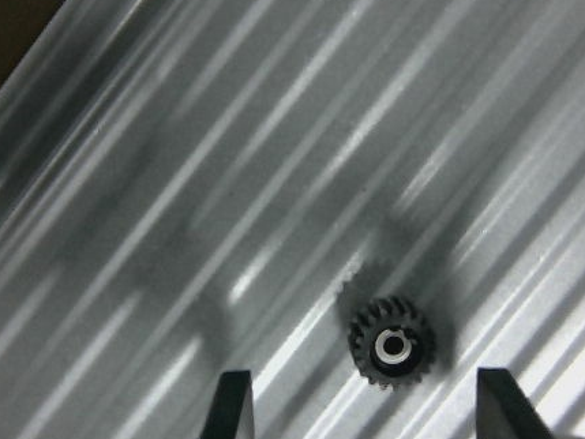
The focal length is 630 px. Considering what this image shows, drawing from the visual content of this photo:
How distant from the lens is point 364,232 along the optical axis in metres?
0.166

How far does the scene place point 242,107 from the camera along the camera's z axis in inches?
6.36

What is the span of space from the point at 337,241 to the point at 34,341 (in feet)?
0.272

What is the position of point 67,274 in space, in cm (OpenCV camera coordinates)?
(-5.8, 1.4, 16.8)

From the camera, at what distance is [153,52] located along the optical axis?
16.0cm

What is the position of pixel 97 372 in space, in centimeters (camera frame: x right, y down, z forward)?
(-5.1, 4.0, 17.1)

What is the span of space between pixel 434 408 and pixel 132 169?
0.101m

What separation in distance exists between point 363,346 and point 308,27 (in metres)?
0.081

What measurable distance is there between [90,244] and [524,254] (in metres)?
0.113

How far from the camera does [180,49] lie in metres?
0.160

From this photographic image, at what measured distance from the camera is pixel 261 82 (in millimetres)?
161

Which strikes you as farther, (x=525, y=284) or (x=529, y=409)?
(x=525, y=284)

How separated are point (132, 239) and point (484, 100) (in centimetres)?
9.8

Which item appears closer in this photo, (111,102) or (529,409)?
(529,409)

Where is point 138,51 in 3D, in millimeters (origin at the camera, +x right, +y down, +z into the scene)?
(-39, -43, 160)

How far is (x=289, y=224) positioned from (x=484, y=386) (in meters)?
0.061

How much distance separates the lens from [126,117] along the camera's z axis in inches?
6.39

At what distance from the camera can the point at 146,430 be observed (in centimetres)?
17.3

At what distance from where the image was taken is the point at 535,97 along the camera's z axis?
0.526 ft

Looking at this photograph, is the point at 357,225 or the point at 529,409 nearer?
the point at 529,409

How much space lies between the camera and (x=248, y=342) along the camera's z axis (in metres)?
0.170
